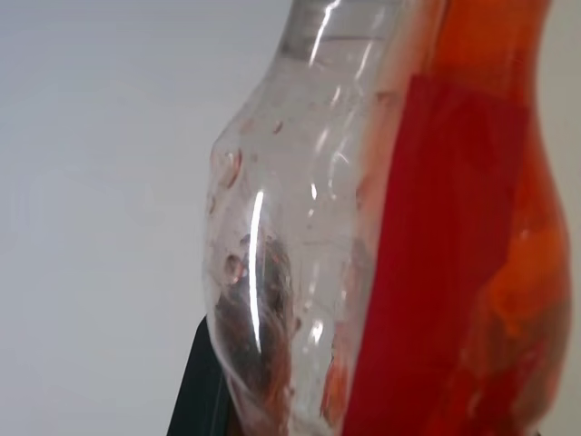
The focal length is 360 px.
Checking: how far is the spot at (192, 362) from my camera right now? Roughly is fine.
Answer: 7 cm
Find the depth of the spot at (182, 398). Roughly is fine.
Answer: 7 cm
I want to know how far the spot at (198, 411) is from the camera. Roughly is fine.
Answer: 6 cm
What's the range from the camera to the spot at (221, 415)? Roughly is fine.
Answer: 6 cm
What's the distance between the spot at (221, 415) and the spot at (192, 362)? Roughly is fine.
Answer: 1 cm
